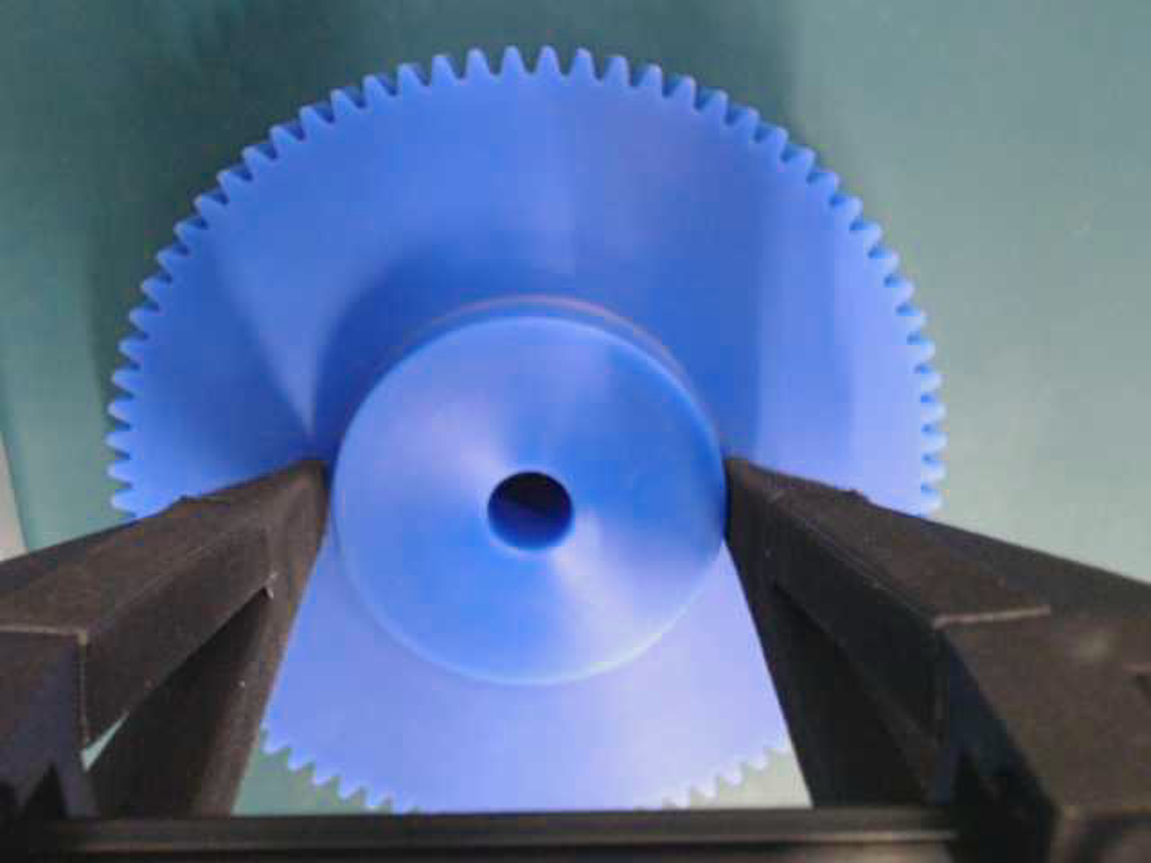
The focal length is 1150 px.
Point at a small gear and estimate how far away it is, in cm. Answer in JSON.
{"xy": [522, 450], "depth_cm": 15.7}
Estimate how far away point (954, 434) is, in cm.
18.3
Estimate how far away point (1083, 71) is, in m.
0.166
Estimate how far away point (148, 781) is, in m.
0.125
